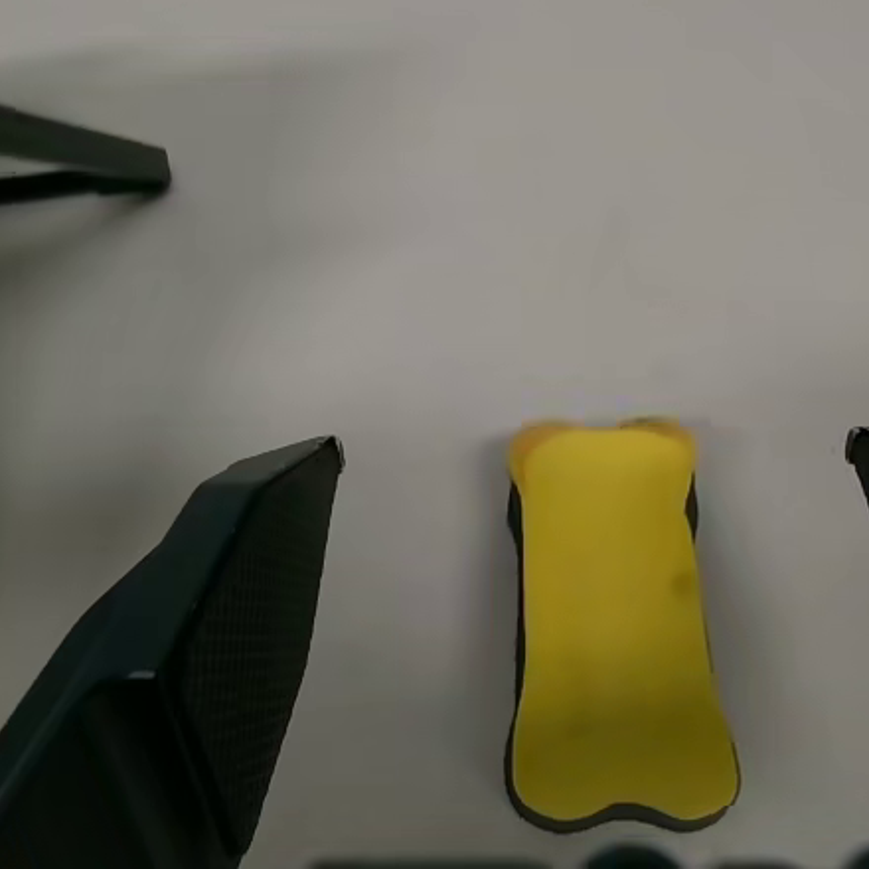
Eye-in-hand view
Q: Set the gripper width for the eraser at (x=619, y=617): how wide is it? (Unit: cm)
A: About 3.2 centimetres
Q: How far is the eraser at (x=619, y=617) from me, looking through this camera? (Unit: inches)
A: About 5.3 inches
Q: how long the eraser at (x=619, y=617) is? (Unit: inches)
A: About 2.7 inches
